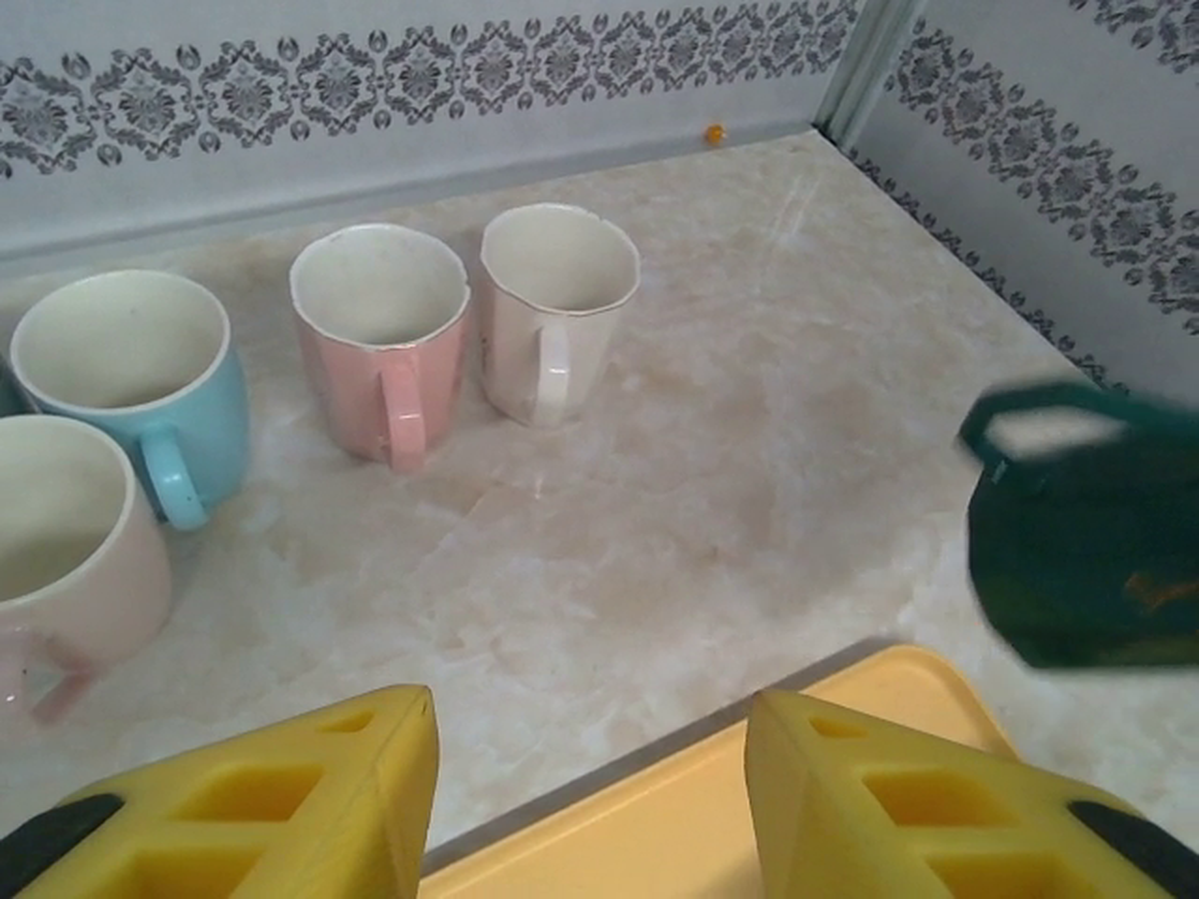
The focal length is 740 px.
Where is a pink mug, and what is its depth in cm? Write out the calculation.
Location: (381, 291)
Endpoints: (380, 223), (380, 459)
Size in pixels = 459 - 223 = 236 px
Actual size: about 12.4 cm
Distance = focal length * actual size / size in pixels = 740 * 12.4 / 236 = 38.9 cm
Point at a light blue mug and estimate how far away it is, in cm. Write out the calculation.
Location: (126, 354)
Endpoints: (105, 430), (219, 303)
Size in pixels = sqrt((219 - 105)^2 + (430 - 303)^2) = 171 px
Actual size: about 7.5 cm
Distance = focal length * actual size / size in pixels = 740 * 7.5 / 171 = 32.5 cm
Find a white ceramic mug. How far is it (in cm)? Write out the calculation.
Location: (564, 270)
Endpoints: (482, 315), (619, 315)
Size in pixels = 619 - 482 = 137 px
Actual size: about 7.0 cm
Distance = focal length * actual size / size in pixels = 740 * 7.0 / 137 = 37.8 cm
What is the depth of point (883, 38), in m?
0.697
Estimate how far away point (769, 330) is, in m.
0.543
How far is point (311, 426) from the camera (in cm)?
42.4
